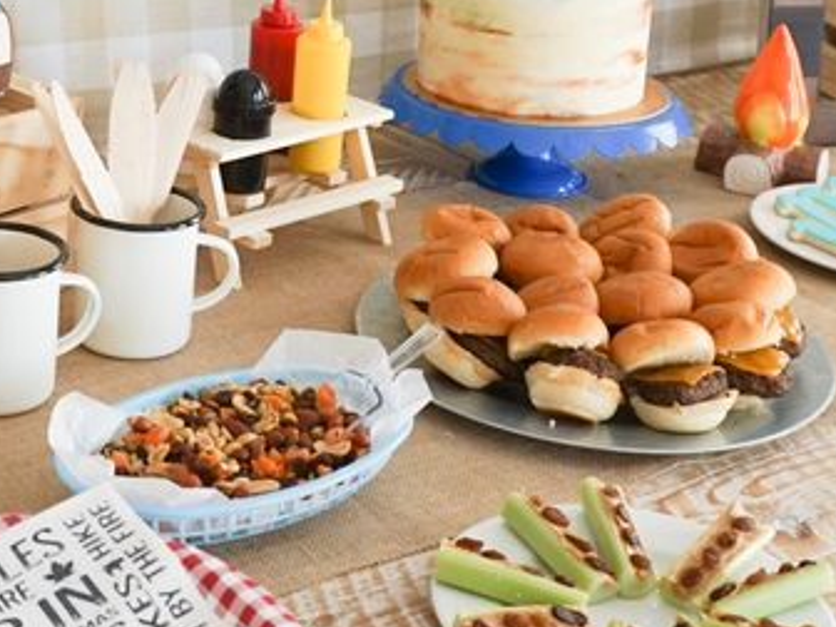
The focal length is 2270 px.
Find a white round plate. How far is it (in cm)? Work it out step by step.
Position in the image: (620, 429)
Edge pixels: (354, 329), (829, 406)
Apparent size = √((829 − 354)² + (406 − 329)²) = 481 px
Physical size ≈ 26.3 cm
Distance = focal length × physical size ÷ apparent size = 2270 × 26.3 ÷ 481 = 124.1 cm
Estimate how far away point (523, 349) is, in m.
1.23
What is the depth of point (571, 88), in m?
1.49
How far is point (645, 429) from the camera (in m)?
1.23
